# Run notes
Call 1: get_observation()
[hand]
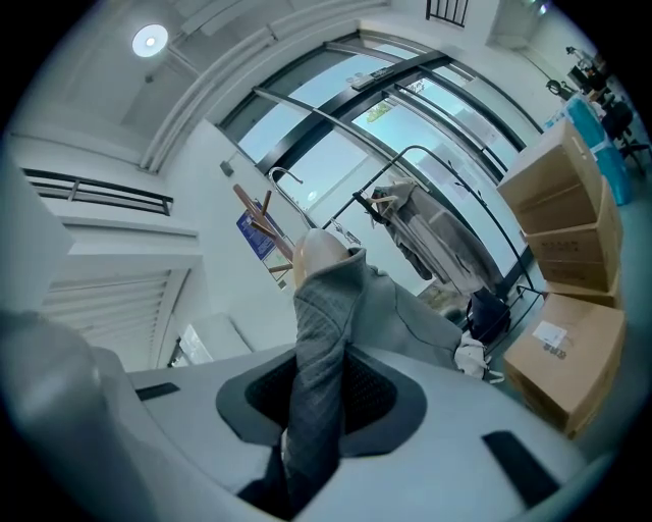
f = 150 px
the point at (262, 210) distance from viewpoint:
49 cm
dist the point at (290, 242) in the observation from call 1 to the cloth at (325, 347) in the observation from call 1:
106 cm
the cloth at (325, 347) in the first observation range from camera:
9 cm
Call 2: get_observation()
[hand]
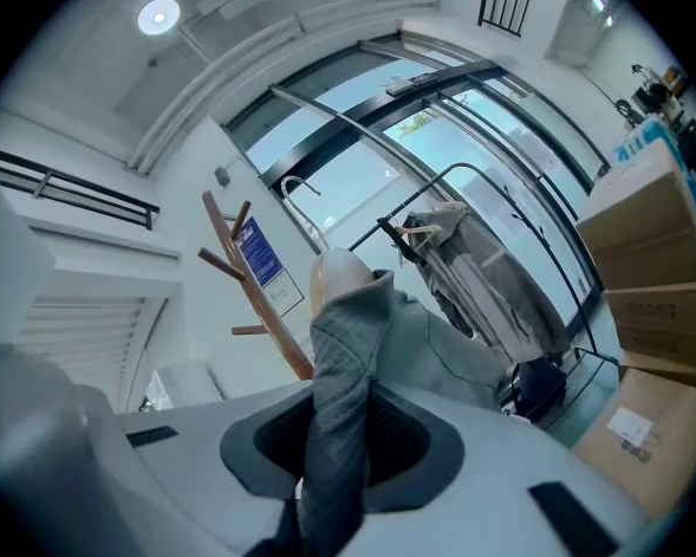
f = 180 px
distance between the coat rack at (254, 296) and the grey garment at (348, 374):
27 cm
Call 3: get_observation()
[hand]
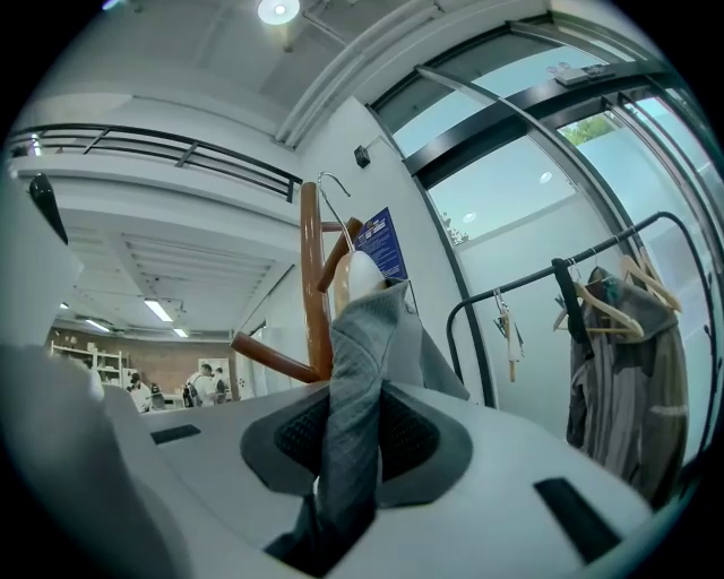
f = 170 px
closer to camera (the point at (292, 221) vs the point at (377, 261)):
The point at (377, 261)
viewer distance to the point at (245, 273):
198 cm
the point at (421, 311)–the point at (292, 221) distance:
137 cm
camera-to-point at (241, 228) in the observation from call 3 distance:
112 cm
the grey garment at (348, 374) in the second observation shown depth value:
9 cm
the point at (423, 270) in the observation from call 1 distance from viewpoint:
99 cm
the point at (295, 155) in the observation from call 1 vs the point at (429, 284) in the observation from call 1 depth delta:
33 cm
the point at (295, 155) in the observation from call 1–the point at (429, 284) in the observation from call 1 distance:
187 cm
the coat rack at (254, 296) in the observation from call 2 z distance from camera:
30 cm
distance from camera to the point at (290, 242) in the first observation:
110 cm
